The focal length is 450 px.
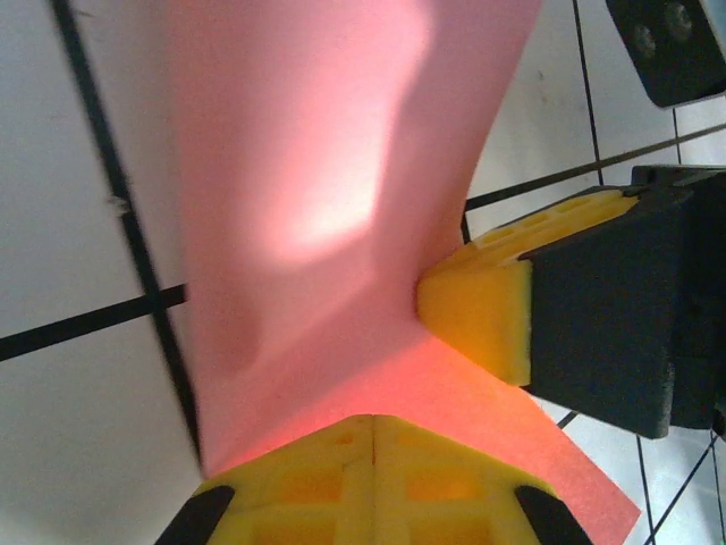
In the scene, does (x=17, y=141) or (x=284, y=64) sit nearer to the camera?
(x=17, y=141)

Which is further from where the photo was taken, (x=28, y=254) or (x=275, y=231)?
(x=275, y=231)

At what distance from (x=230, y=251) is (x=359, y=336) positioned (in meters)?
0.044

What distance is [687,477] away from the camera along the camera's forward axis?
276 millimetres

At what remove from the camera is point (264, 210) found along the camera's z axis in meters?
0.107

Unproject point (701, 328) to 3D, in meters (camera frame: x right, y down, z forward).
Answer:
(0.080, 0.013, 0.104)

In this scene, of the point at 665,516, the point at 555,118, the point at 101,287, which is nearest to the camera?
the point at 101,287

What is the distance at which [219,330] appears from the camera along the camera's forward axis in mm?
103

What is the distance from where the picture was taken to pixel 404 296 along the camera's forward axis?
0.444 feet

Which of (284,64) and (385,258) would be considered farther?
(385,258)

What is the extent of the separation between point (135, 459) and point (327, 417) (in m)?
0.047

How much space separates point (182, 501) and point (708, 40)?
0.164 meters

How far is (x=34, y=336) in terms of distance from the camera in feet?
0.271

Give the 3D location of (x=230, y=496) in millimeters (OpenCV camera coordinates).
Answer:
(-18, 31, 62)

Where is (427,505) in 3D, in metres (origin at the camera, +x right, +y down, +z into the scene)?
(0.009, 0.031, 0.060)

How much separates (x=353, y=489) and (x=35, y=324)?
0.216 feet

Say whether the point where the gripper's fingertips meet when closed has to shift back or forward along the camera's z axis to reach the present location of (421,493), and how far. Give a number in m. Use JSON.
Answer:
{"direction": "back", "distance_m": 0.021}

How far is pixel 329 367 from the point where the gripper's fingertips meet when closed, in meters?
0.031

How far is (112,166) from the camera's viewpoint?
90 mm

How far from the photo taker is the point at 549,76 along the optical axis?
0.603 feet

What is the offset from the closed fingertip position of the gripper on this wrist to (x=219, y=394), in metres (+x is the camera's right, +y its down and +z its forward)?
(-0.034, -0.007, 0.009)

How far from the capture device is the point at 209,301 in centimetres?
10.1

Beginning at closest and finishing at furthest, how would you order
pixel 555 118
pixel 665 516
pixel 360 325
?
1. pixel 360 325
2. pixel 555 118
3. pixel 665 516

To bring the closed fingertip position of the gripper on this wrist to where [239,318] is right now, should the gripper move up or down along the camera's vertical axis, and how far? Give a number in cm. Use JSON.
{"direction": "up", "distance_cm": 2.4}

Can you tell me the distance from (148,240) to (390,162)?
0.067 m

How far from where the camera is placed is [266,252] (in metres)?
0.108

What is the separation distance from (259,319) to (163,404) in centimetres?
2.8
